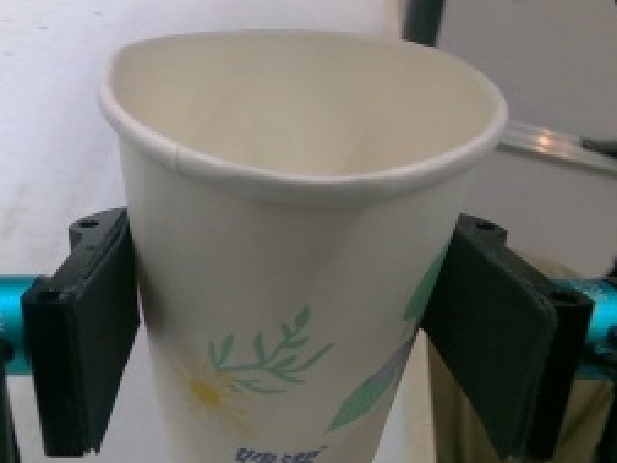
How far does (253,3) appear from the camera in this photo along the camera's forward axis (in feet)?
1.08

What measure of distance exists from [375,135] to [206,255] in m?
0.05

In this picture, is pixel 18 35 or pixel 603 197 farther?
pixel 603 197

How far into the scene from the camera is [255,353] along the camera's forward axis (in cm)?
7.9

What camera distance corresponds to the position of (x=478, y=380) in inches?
3.55

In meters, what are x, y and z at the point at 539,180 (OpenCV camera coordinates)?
(0.531, -0.119, 1.327)

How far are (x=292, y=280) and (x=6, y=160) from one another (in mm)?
201

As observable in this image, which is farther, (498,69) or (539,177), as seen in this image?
(498,69)

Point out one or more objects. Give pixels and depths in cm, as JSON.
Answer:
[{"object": "paper cup", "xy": [299, 253], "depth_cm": 6.9}]

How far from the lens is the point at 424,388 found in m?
0.20

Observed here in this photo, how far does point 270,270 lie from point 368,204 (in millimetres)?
15

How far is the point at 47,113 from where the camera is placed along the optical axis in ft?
0.79

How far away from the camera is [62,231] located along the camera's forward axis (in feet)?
0.67

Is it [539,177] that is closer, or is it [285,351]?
[285,351]

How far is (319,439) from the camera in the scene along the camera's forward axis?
9.0 centimetres

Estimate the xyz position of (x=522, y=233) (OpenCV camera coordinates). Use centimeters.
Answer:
(45.7, 0.6, 122.7)

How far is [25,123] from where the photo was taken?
234mm

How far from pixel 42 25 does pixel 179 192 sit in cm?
27.0
